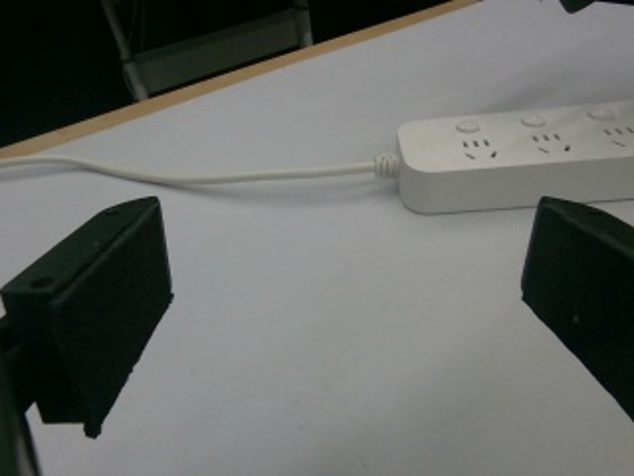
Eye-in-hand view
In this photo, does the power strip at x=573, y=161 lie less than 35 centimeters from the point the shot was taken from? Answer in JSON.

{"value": true}

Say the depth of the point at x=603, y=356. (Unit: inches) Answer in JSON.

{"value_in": 3.1}

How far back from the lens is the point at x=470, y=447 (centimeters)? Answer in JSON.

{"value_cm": 16.2}

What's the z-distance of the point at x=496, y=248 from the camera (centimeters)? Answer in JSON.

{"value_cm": 24.3}

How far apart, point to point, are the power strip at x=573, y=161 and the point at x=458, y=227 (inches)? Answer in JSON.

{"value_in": 2.9}

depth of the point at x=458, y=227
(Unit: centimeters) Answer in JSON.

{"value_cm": 26.1}

